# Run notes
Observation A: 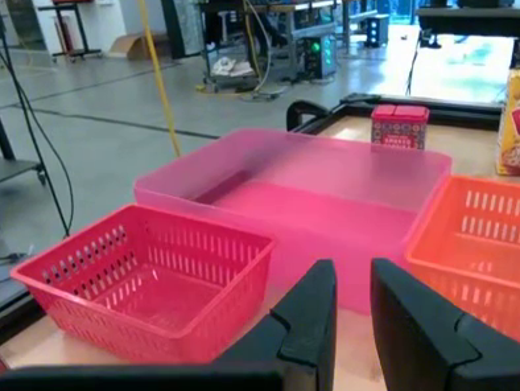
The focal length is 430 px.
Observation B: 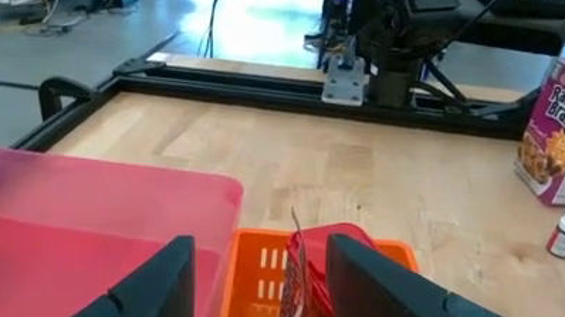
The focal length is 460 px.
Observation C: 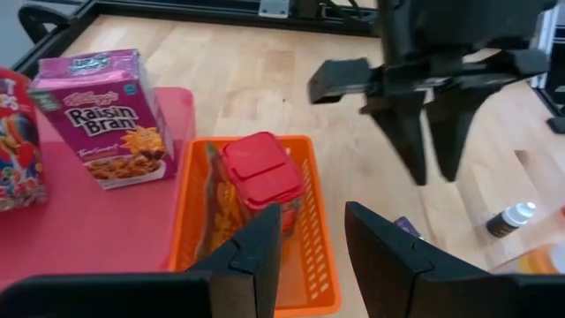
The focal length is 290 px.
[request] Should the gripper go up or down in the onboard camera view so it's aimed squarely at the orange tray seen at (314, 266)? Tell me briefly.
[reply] Down, as the camera sees it.
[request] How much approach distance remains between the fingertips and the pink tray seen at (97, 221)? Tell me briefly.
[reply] Still 131 mm.
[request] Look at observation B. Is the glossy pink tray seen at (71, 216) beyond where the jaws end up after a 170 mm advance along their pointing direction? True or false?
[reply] true
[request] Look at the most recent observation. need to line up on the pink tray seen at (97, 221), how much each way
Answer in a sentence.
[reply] Go 184 mm left and 86 mm down.
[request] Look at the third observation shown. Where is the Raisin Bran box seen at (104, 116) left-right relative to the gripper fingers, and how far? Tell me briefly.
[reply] Estimate: 149 mm left.
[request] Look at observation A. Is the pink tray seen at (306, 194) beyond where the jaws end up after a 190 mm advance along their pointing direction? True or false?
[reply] true
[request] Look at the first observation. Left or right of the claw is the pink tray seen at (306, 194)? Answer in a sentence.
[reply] I'm going with left.
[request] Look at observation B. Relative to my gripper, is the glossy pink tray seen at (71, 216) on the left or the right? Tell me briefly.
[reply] Left, judging by the image.
